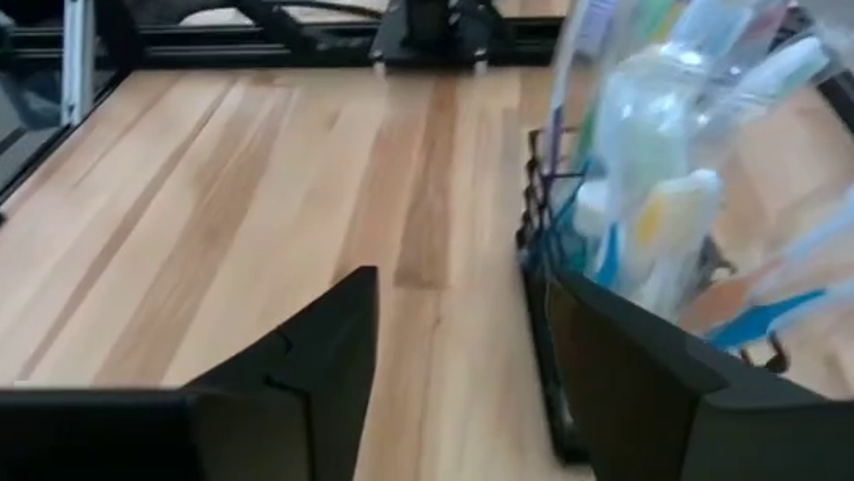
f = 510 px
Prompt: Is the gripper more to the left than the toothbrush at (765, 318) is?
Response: yep

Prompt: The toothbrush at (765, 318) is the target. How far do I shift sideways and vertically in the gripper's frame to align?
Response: right 11.8 cm, down 4.9 cm

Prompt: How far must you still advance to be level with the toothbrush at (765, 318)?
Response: 6.2 cm

